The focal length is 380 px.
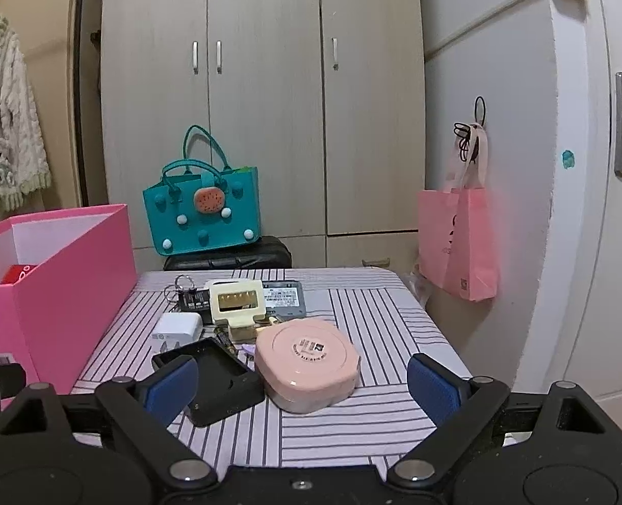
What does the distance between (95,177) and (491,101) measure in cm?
124.6

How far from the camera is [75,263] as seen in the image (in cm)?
29.7

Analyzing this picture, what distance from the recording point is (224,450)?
0.222 m

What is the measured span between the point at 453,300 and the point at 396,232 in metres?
0.334

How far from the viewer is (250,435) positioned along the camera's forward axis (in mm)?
237

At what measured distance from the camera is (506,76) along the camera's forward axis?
2.444 feet

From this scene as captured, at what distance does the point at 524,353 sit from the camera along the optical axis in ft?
2.387

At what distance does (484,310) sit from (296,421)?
2.644ft

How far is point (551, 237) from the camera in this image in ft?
2.130

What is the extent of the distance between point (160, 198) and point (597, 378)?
1262 mm

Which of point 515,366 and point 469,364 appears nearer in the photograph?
point 515,366

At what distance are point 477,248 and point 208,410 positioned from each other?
29.74 inches

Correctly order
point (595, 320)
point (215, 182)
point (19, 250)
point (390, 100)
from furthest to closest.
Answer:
point (390, 100)
point (215, 182)
point (595, 320)
point (19, 250)

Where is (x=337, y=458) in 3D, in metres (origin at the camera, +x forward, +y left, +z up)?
(0.217, -0.017, -0.131)

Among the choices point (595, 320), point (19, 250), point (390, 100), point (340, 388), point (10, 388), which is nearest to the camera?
point (10, 388)

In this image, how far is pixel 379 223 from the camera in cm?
129.9

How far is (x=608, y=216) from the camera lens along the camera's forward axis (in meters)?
0.627

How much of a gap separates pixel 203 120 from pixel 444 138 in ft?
2.512

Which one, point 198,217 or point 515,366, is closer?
point 515,366

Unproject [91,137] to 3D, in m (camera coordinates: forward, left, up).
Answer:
(1.138, 0.766, 0.418)

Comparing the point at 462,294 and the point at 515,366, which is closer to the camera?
the point at 515,366

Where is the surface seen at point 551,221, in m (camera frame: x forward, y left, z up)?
(0.640, -0.474, 0.068)

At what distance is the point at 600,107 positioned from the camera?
56.4cm
